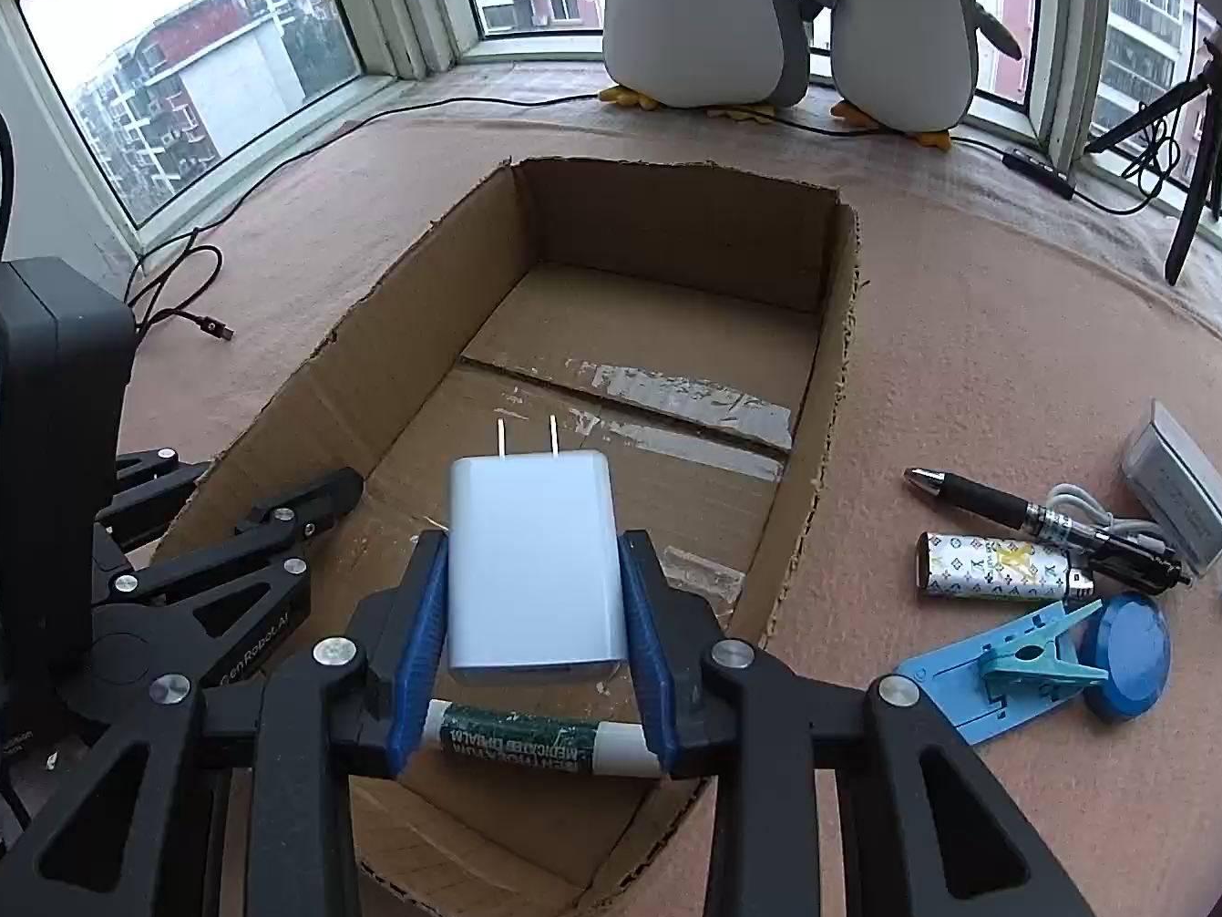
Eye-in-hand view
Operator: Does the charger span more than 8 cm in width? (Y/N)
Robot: N
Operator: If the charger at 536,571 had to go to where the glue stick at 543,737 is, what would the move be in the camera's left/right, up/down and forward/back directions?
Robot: right: 0.2 cm / down: 5.8 cm / forward: 2.7 cm
